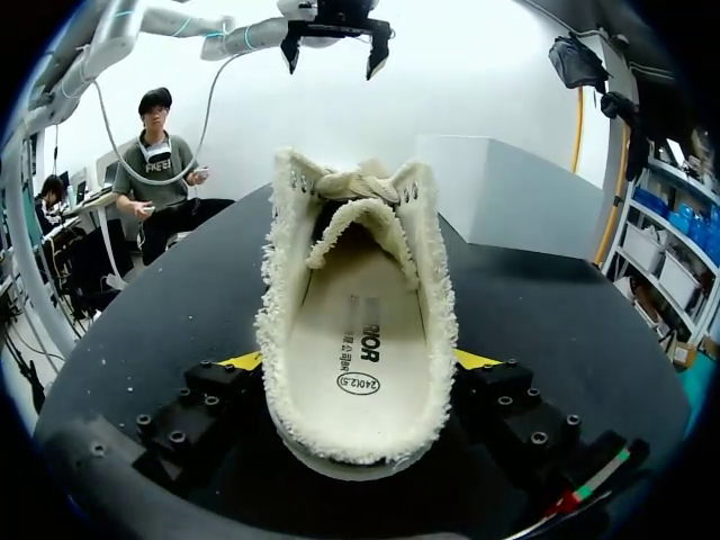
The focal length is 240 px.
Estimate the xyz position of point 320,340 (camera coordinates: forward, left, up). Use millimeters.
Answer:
(104, 19, -33)

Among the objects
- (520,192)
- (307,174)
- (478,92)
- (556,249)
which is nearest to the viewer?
(307,174)

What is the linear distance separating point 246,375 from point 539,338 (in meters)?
0.195

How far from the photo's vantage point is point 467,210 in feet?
0.949

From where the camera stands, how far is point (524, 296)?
0.192m

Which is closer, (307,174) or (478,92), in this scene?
(307,174)

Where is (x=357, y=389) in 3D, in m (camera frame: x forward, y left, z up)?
(0.083, 0.002, -0.047)

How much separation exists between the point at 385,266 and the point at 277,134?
1.515 meters

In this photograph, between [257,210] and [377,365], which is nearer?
[377,365]

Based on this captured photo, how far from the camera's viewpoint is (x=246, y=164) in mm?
1373

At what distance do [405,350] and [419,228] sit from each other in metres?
0.059

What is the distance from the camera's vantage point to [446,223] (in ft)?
1.158

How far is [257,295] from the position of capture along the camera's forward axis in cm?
16.9

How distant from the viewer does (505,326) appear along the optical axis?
0.155 metres

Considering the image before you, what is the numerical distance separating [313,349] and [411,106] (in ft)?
4.985

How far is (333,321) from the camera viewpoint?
11.6 centimetres

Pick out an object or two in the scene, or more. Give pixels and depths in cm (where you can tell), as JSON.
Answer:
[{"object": "cream insole", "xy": [360, 338], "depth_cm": 10.9}, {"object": "tongue", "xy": [360, 221]}]

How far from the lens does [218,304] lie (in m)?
0.155
